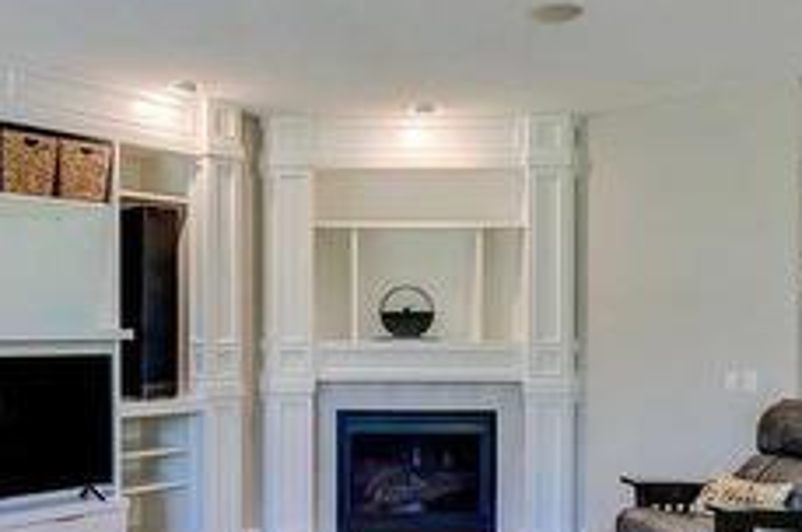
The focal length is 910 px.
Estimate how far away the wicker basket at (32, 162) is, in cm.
437.1
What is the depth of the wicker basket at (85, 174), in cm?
458.2
